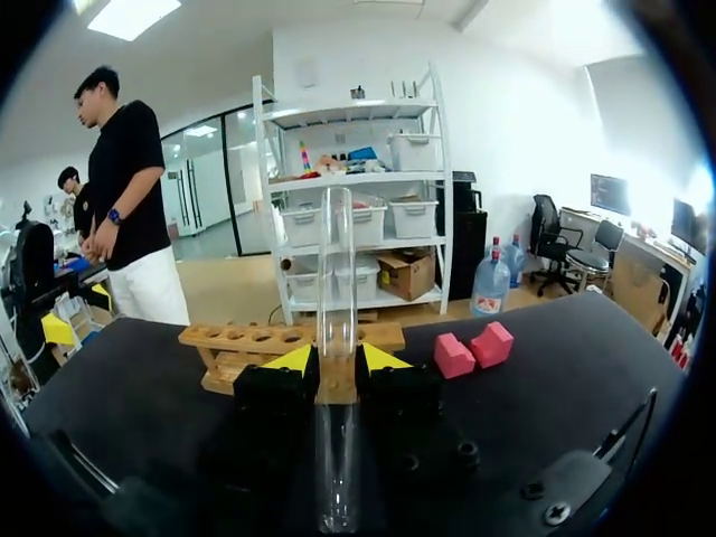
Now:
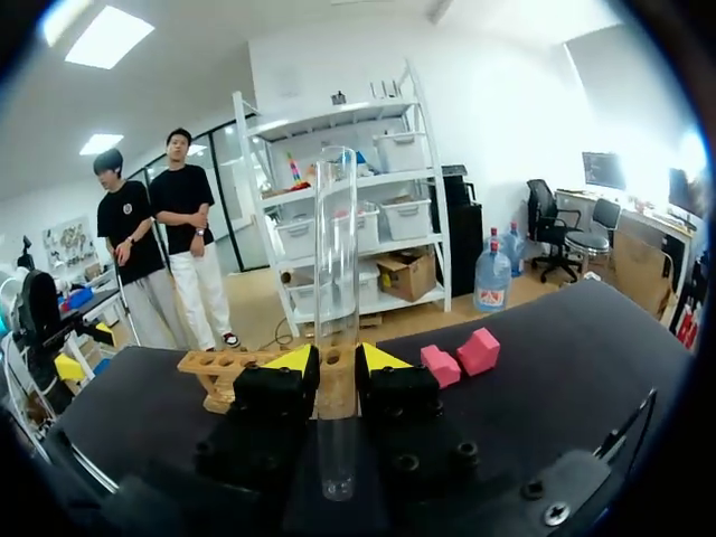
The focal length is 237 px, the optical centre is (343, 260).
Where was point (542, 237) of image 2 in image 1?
[542, 252]
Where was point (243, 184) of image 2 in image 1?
[250, 169]
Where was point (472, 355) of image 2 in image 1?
[485, 347]
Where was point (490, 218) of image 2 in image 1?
[494, 228]
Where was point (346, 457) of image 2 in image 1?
on the gripper
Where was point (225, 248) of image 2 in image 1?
[225, 232]
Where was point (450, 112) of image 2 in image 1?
[465, 119]
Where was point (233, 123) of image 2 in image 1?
[248, 108]
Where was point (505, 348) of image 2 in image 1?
[513, 345]
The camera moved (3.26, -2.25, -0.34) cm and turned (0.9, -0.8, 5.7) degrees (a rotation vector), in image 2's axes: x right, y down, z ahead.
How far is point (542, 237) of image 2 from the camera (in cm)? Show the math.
Match in image 1: (542, 252)
Lens distortion: too large to triangulate
Depth ≈ 148.1 cm
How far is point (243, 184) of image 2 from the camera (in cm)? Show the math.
Match in image 1: (250, 169)
Lens distortion: too large to triangulate
Depth ≈ 308.0 cm
